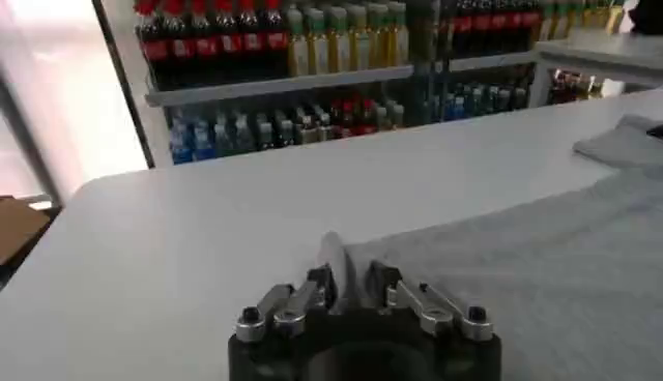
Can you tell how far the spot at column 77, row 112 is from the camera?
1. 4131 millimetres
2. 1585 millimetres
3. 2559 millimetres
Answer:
2. 1585 millimetres
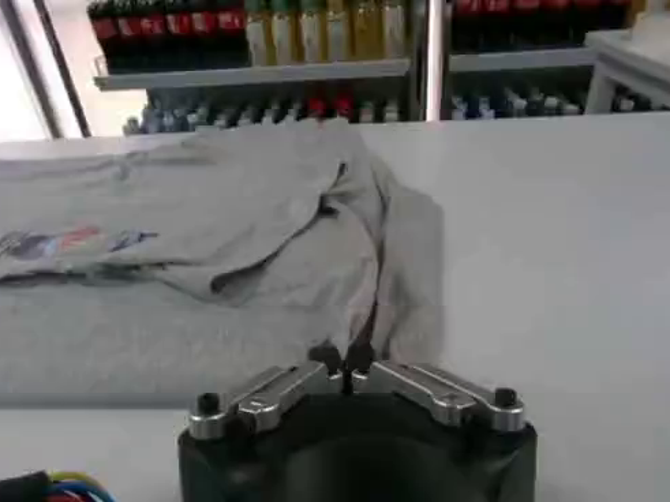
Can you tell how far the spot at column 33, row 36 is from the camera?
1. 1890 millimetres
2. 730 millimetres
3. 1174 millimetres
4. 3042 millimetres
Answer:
1. 1890 millimetres
